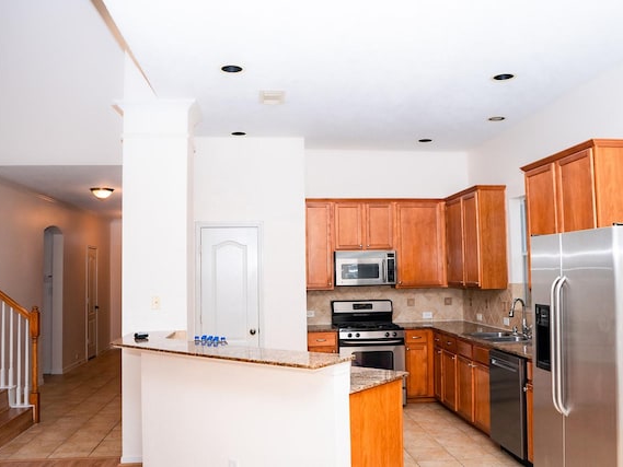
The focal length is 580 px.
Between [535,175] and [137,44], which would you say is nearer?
[137,44]

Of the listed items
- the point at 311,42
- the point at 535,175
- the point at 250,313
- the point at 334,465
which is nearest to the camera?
the point at 334,465

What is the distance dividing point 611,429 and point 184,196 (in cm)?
333

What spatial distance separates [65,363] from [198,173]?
5.10m

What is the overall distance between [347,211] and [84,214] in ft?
20.2

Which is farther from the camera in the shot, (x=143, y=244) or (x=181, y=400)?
(x=143, y=244)

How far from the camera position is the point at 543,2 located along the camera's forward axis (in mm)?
3090

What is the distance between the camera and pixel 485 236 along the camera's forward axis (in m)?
5.93

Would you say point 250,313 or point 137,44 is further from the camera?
point 250,313

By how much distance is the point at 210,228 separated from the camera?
6.18 m

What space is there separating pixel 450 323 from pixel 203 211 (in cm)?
317

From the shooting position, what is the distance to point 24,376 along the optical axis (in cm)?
668

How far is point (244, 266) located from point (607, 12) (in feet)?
13.6

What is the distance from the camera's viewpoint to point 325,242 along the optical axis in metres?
6.63

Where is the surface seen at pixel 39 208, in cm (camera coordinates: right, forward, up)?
(-397, 855, 37)

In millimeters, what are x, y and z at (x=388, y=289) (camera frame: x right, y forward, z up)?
(937, 7038, -682)

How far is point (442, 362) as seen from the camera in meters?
6.19

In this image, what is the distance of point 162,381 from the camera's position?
3.86 metres

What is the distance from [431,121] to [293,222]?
1789 mm

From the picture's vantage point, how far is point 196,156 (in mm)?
6148

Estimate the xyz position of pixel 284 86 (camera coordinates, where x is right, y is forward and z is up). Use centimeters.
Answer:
(-21, 447, 113)

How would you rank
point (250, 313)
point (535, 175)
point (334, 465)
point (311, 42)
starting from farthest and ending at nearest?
point (250, 313)
point (535, 175)
point (311, 42)
point (334, 465)

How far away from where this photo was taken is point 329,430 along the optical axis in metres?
2.95
